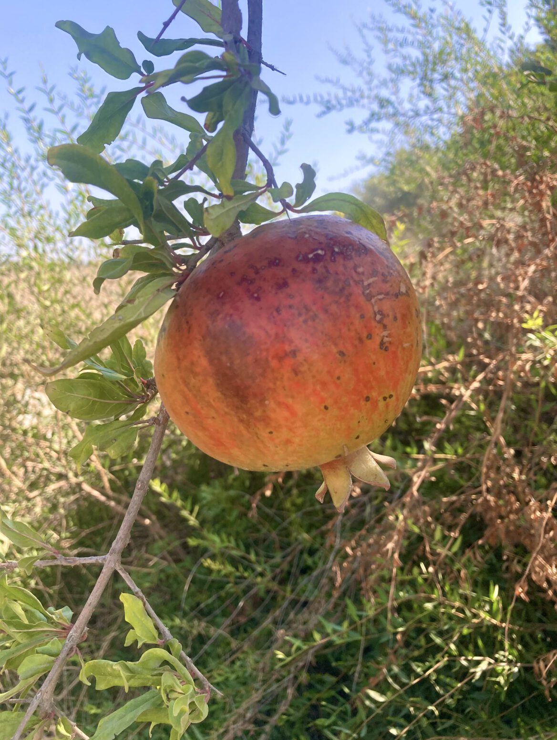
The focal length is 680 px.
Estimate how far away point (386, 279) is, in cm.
21.8
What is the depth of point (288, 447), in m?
0.213
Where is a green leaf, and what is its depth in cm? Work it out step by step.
Location: (120, 321)
Edges: (43, 374), (169, 281)
Size in the image = √((169 - 43)² + (374 - 281)²) = 157 px
True size ≈ 4.7 cm
Depth = focal length × true size / size in the image = 680 × 4.7 / 157 = 20.4 cm
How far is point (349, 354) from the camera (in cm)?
20.6
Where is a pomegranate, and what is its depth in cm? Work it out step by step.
Location: (292, 350)
Edges: (217, 457), (374, 235)
Size in the image = √((374 - 217)² + (457 - 235)²) = 272 px
True size ≈ 8.5 cm
Depth = focal length × true size / size in the image = 680 × 8.5 / 272 = 21.2 cm
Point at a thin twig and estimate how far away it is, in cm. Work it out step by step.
Location: (166, 632)
Edges: (118, 565), (220, 695)
Size in the image = √((220 - 118)² + (695 - 565)²) = 165 px
True size ≈ 6.0 cm
Depth = focal length × true size / size in the image = 680 × 6.0 / 165 = 24.7 cm
